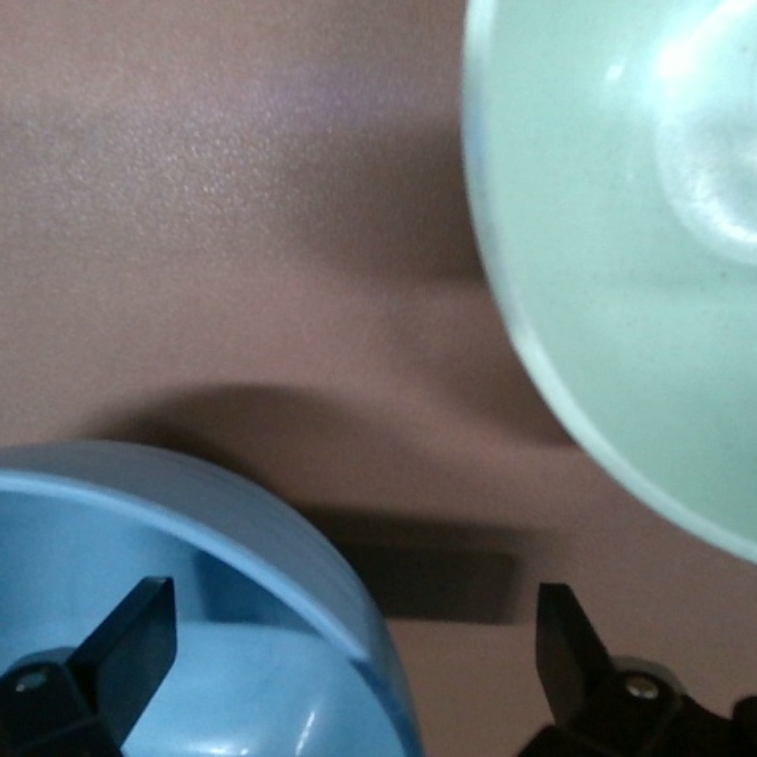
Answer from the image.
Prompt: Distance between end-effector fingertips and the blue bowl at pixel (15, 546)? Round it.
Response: Roughly 9 cm.

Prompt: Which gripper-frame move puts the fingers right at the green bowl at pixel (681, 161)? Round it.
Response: Travel 7 cm to the right, 11 cm up and 3 cm back.

